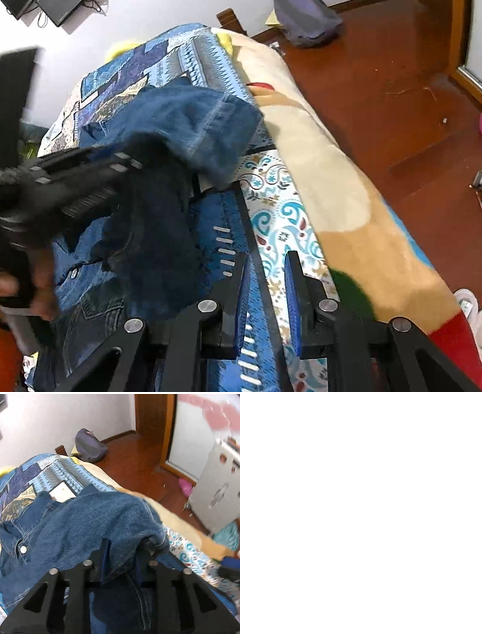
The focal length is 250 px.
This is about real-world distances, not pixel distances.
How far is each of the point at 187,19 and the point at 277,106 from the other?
4.568 feet

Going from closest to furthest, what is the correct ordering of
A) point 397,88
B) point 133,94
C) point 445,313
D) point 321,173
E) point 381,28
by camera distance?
1. point 445,313
2. point 321,173
3. point 133,94
4. point 397,88
5. point 381,28

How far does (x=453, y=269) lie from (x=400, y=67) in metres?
0.938

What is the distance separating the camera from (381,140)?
0.783m

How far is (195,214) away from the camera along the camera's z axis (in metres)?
0.223

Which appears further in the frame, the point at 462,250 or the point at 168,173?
the point at 462,250

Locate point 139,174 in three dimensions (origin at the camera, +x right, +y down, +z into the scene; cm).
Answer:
(-7.2, -1.5, 16.3)

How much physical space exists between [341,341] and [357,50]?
140.7 centimetres

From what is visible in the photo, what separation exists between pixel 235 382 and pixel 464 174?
0.904 meters

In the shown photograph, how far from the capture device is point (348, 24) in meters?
1.162

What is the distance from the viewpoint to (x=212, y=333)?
0.225ft

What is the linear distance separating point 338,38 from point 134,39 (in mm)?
1255

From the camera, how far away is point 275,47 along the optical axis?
132.1 cm

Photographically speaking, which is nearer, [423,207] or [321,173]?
[321,173]

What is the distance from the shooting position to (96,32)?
107.1 cm

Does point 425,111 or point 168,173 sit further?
point 425,111

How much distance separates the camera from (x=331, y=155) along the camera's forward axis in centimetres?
24.1

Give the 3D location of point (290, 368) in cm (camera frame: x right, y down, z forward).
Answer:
(2.7, 10.5, 11.9)

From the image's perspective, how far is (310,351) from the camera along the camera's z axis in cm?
6.2

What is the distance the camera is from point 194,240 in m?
0.211

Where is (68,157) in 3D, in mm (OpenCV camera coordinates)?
(-152, -33, 172)

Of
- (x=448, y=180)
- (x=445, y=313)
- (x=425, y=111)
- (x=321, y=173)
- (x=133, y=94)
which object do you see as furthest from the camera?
(x=425, y=111)

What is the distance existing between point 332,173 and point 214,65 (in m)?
0.310
